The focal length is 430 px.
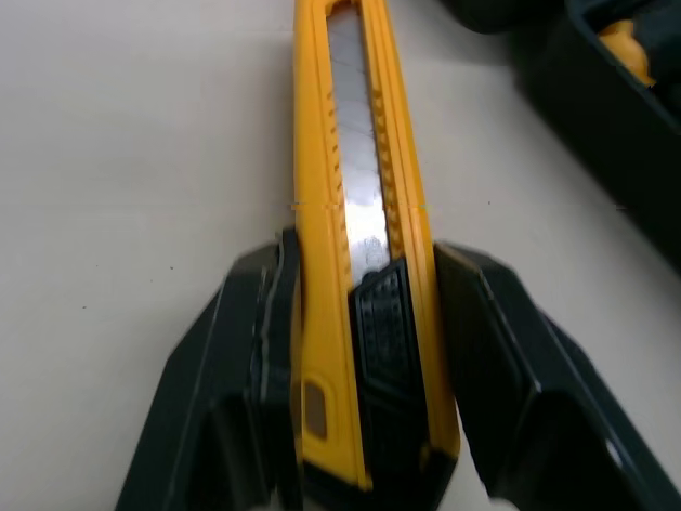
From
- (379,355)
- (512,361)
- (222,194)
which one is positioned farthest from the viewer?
(222,194)

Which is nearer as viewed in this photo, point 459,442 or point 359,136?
point 459,442

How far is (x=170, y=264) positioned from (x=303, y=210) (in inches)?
1.52

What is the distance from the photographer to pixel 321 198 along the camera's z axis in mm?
97

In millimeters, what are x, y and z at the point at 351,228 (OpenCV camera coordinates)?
(2, -6, 96)

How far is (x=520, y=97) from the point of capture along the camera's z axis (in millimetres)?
168

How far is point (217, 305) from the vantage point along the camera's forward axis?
0.067 meters

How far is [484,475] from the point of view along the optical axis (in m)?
0.069

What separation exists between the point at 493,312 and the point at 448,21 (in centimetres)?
15.9

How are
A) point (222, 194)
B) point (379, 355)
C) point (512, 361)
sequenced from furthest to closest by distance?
point (222, 194)
point (379, 355)
point (512, 361)

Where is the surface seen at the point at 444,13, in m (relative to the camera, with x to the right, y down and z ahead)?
(0.044, -0.103, 0.180)

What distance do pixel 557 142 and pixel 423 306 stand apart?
11.3 cm

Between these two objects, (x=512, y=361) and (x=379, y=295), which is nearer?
(x=512, y=361)

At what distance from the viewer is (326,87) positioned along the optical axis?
11.5cm

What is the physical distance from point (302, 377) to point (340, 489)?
2.1cm

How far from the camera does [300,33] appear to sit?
12.0cm

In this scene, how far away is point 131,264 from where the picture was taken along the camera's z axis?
106 mm

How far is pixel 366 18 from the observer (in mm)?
123

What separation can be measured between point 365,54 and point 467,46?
75 mm

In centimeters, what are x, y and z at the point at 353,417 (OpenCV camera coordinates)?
(0.2, 3.1, 8.1)

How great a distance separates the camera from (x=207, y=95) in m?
0.132

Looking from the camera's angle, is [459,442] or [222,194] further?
[222,194]

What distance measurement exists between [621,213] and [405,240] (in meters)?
0.106
